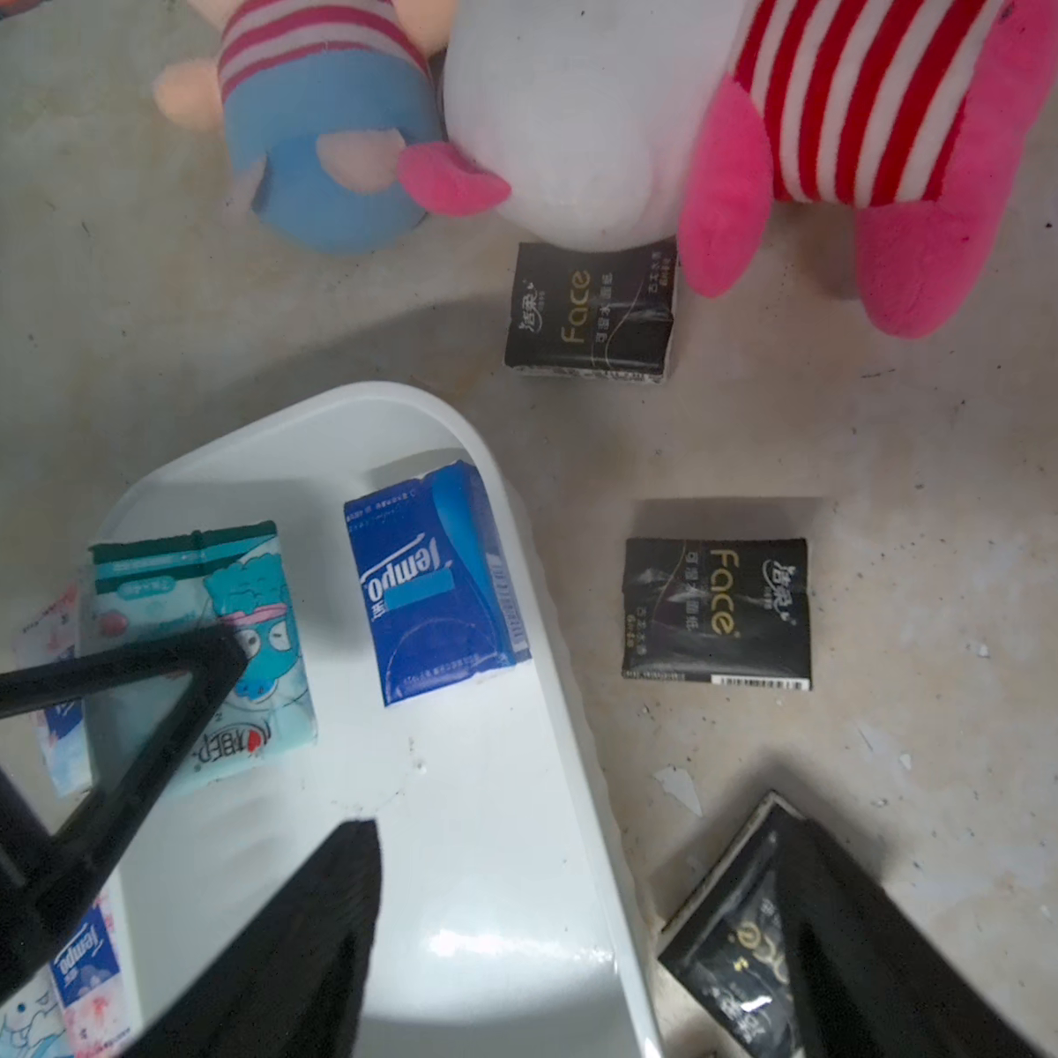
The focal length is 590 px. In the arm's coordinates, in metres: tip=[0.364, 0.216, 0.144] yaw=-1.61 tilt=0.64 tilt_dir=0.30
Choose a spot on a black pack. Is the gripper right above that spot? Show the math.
Black pack: at (729, 953)
Where the gripper would land: (638, 715)
Error right in the picture: about 0.030 m
Error up in the picture: about -0.064 m
Picture right, in the arm's axes = (cos(yaw), sin(yaw)) = (cos(-1.61), sin(-1.61)) = (-0.039, -0.999)
Picture up, in the arm's axes = (-sin(yaw), cos(yaw)) = (0.999, -0.039)
Move = error right * picture right + error up * picture up = 0.030 * (-0.039, -0.999) + (-0.064) * (0.999, -0.039) = (-0.065, -0.027) m
Goal = tip + move = (0.364, 0.216) + (-0.065, -0.027) = (0.299, 0.189) m
Distance to move = sqrt((-0.065)^2 + (-0.027)^2) = 0.070 m
Lined up (within 0.02 m)? 0.070 >= 0.02, so no
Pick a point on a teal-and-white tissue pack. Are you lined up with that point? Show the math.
Teal-and-white tissue pack: at (195, 595)
Where the gripper would land: (638, 715)
Error right in the picture: about -0.127 m
Error up in the picture: about 0.039 m
Picture right, in the arm's axes = (cos(yaw), sin(yaw)) = (cos(-1.61), sin(-1.61)) = (-0.039, -0.999)
Picture up, in the arm's axes = (-sin(yaw), cos(yaw)) = (0.999, -0.039)
Move = error right * picture right + error up * picture up = -0.127 * (-0.039, -0.999) + 0.039 * (0.999, -0.039) = (0.044, 0.125) m
Goal = tip + move = (0.364, 0.216) + (0.044, 0.125) = (0.408, 0.341) m
Distance to move = sqrt(0.044^2 + 0.125^2) = 0.133 m
Lined up (within 0.02 m)? 0.133 >= 0.02, so no
